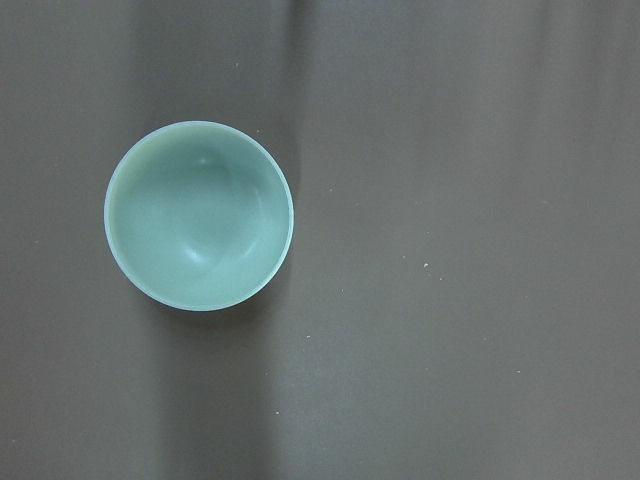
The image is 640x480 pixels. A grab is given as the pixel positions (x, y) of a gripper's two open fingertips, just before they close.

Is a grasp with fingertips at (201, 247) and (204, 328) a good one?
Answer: Yes

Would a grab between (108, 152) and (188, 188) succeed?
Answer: Yes

